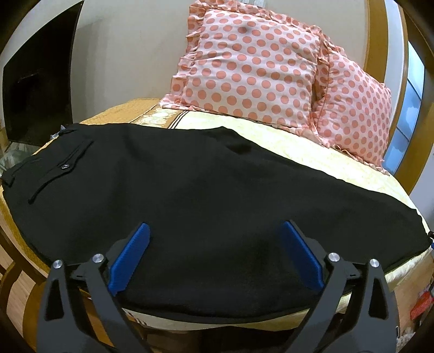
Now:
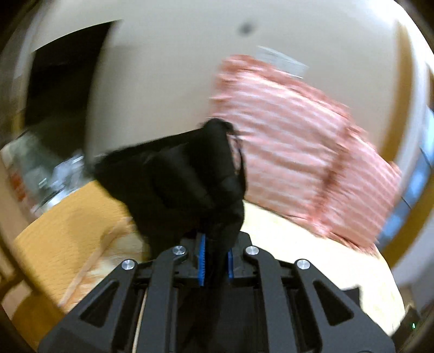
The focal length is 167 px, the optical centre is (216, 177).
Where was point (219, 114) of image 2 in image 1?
[196, 47]
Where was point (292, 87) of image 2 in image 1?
[259, 15]
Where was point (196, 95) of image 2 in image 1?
[170, 40]
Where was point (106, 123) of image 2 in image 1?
[87, 94]
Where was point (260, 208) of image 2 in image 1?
[254, 122]
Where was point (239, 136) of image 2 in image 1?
[217, 57]
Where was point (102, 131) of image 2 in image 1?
[85, 102]
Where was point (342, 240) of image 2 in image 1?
[349, 153]
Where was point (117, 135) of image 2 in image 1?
[99, 100]
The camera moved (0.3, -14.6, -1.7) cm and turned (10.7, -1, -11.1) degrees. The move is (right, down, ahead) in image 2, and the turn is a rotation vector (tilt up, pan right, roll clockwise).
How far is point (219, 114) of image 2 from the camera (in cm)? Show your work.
In image 1: (196, 47)
Lens distortion: too large to triangulate
Estimated depth ≈ 53.4 cm
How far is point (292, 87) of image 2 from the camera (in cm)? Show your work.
In image 1: (259, 15)
Lens distortion: too large to triangulate
Estimated depth ≈ 45.8 cm
